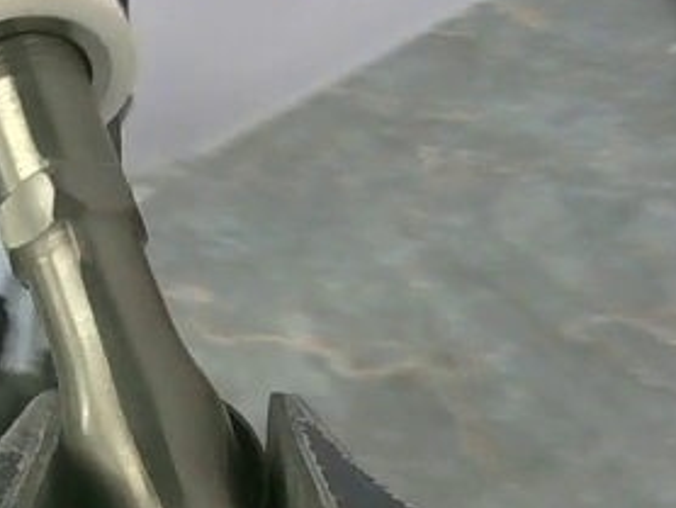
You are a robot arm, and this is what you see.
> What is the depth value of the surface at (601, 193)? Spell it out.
Five hundred thirteen millimetres
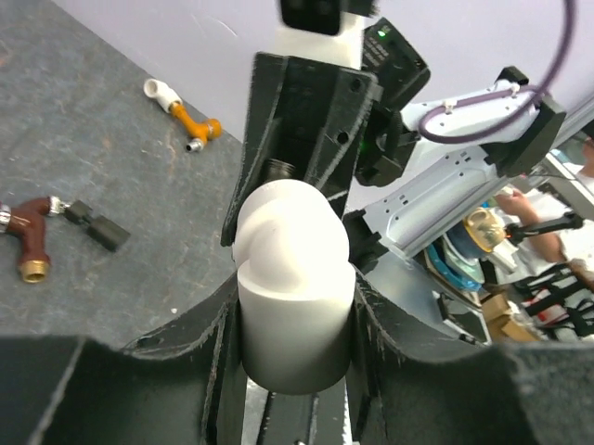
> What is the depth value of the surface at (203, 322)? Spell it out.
Eighty-eight millimetres
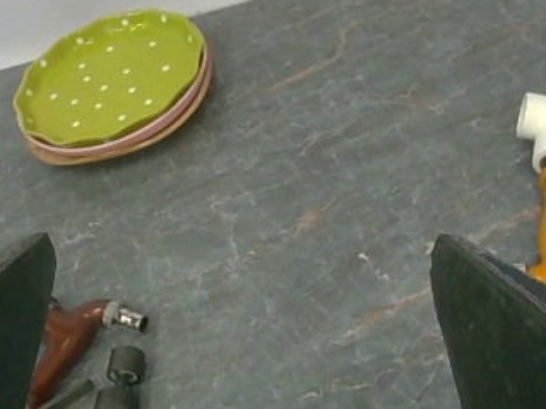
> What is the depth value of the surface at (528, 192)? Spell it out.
Four hundred eighty-five millimetres
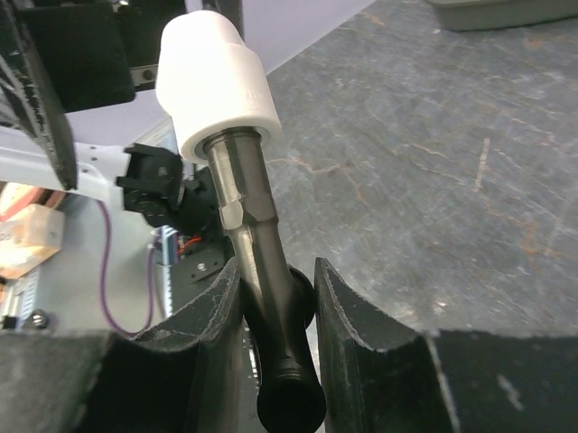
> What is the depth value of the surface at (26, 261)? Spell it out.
Seven hundred thirteen millimetres
